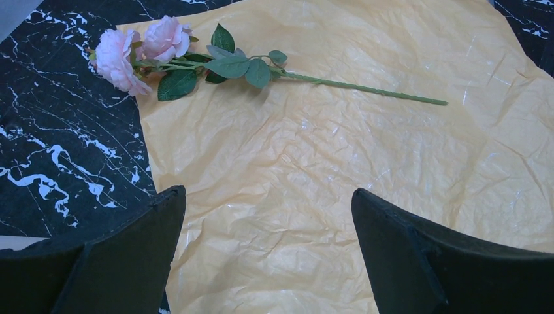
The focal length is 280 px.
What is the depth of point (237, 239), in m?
0.310
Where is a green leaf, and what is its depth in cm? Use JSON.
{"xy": [178, 83], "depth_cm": 37.0}
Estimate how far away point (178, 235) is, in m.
0.139
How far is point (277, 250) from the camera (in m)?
0.314
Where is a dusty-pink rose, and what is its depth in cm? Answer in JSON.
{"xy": [114, 68], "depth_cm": 29.6}
